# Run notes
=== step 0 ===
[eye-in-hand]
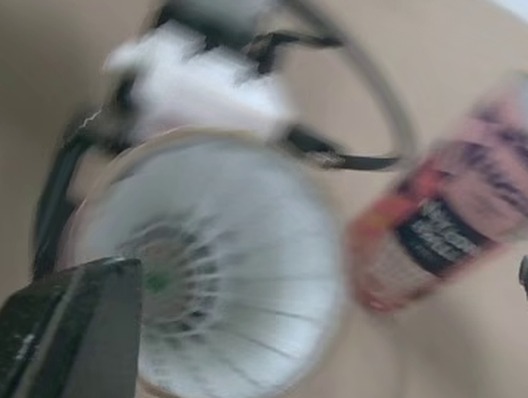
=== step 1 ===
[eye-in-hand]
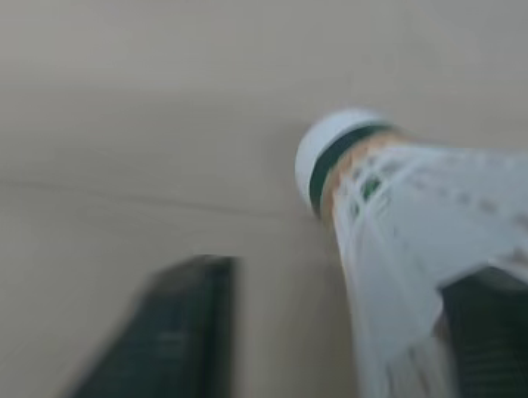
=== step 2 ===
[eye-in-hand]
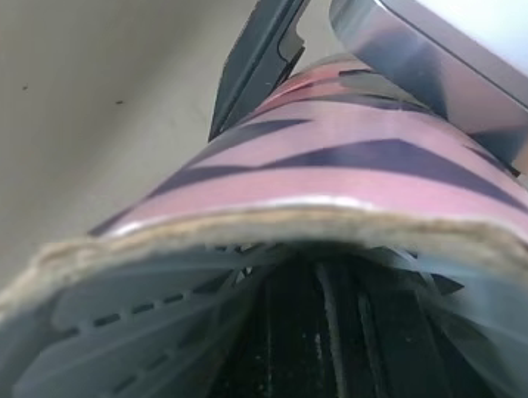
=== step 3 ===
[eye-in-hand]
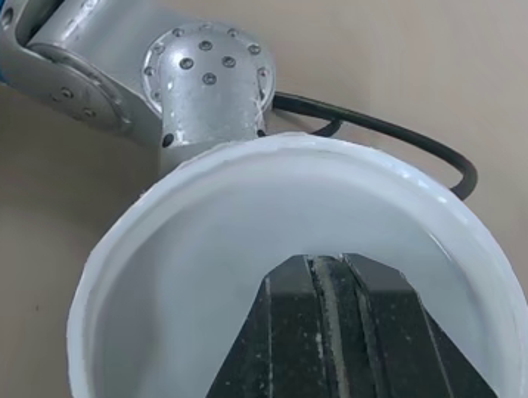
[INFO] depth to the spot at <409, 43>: 13.7 inches
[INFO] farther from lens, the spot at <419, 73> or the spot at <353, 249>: the spot at <419, 73>
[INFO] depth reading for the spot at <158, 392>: 3.6 inches
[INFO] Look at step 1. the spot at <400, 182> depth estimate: 4.2 inches
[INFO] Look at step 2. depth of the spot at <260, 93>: 5.2 inches
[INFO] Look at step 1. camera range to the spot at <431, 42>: 7.0 inches
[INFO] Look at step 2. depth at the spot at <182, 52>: 7.7 inches
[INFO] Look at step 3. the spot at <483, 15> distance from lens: 14.5 inches
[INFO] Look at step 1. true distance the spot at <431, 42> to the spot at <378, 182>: 3.5 inches
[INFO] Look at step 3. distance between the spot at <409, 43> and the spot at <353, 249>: 10.9 inches
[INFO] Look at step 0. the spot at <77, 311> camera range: 2.9 inches
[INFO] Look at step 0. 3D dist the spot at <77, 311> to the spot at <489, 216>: 9.7 inches
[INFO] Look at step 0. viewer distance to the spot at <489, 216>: 11.1 inches
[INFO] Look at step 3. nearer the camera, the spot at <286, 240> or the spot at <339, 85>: the spot at <286, 240>
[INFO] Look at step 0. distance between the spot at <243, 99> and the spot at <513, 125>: 5.4 inches
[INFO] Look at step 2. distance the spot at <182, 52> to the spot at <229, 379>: 6.0 inches
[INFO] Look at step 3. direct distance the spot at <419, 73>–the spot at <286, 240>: 10.2 inches
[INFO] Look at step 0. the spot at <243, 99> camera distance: 8.4 inches
